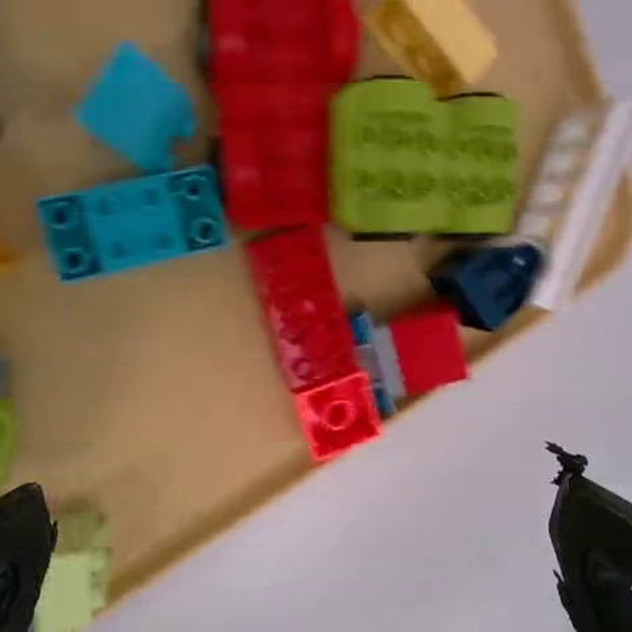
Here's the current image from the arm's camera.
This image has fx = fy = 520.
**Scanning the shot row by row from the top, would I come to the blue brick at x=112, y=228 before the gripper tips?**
Yep

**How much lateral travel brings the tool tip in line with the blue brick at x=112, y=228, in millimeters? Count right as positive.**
-69

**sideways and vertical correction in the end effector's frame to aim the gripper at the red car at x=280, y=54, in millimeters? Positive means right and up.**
(-7, 77)

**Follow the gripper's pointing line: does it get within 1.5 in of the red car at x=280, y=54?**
Nope

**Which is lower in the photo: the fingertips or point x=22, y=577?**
Point x=22, y=577

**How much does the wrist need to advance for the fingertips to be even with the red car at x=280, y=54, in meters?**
0.143

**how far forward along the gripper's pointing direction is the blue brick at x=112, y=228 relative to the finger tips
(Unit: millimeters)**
115

